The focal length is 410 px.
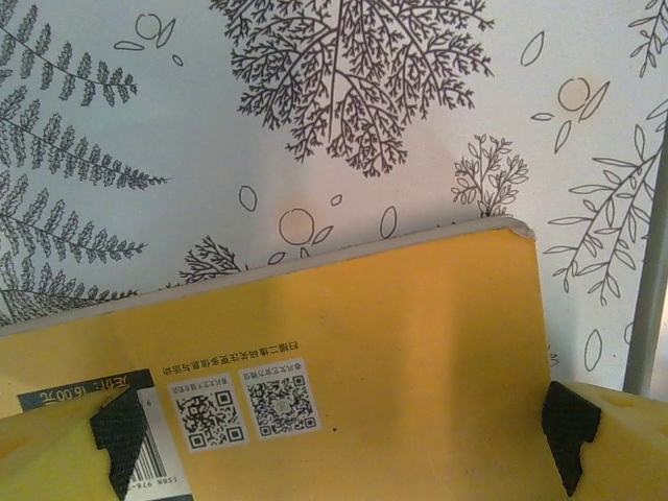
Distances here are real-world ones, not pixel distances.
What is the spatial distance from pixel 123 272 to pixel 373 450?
0.08 meters

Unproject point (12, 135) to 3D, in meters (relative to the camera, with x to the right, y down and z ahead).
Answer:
(-0.080, -0.028, 0.100)

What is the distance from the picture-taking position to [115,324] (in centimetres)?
9.0

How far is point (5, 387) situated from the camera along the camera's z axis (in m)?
0.10

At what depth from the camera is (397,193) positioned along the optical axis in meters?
0.10

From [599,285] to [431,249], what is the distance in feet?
0.17

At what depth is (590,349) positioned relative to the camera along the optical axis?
0.10 m

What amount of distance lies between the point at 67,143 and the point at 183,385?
6.6 centimetres

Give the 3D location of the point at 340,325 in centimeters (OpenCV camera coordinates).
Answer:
(0.1, 1.6, 8.8)

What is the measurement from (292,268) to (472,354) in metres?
0.04

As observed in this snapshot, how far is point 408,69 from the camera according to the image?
94 millimetres

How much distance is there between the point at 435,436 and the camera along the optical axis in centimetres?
9.2

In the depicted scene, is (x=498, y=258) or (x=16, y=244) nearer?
(x=498, y=258)

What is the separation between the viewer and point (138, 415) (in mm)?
92

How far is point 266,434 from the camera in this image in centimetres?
9.3

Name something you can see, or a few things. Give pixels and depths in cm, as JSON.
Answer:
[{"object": "yellow book", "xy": [365, 334], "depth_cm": 8.8}]
